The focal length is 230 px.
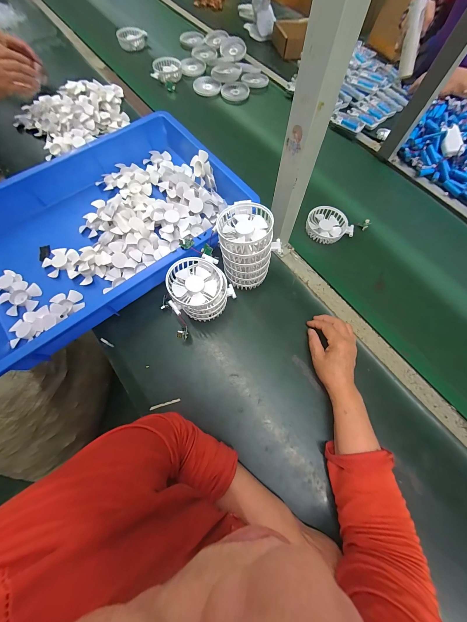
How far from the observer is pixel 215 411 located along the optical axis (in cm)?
40.5

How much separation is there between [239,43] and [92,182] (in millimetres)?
689

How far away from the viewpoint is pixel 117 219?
0.47m

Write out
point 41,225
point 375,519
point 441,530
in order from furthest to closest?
point 41,225 → point 441,530 → point 375,519

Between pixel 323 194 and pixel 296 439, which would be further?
pixel 323 194

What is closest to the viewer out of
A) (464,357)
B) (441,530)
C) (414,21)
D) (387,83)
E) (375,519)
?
(375,519)

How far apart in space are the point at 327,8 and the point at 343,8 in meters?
0.02

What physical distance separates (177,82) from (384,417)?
1029 mm

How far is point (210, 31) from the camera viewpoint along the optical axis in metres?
0.77

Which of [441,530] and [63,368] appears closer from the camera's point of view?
[441,530]

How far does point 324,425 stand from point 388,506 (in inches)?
4.76

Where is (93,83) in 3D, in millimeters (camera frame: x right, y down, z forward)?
(-392, -636, 639)

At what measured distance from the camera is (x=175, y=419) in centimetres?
33.8

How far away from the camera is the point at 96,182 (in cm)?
54.6

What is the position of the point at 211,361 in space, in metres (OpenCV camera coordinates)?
(-0.041, 0.094, 0.435)

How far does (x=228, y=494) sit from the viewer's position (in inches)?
12.49

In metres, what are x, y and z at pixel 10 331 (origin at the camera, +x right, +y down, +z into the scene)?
(-0.418, 0.038, 0.439)

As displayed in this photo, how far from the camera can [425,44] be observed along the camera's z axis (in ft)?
2.30

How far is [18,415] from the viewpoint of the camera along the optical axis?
71.8 cm

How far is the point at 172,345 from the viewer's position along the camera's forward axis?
441 mm

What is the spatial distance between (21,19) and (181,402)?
4.486 ft

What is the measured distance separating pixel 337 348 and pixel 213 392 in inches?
8.93

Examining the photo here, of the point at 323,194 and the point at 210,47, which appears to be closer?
the point at 323,194
